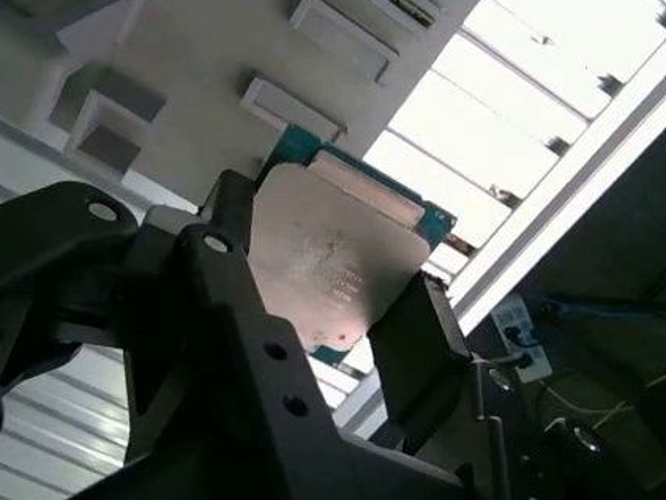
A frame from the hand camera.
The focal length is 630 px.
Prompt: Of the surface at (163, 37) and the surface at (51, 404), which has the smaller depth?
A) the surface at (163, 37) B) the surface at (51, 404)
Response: A

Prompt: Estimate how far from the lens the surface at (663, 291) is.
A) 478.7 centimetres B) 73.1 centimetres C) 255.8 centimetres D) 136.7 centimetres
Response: D

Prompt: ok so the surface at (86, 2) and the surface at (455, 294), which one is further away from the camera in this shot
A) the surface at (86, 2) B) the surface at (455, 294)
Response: B

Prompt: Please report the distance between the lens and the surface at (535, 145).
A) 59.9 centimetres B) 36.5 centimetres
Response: B

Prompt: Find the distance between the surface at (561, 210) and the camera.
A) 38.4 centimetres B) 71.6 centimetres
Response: A

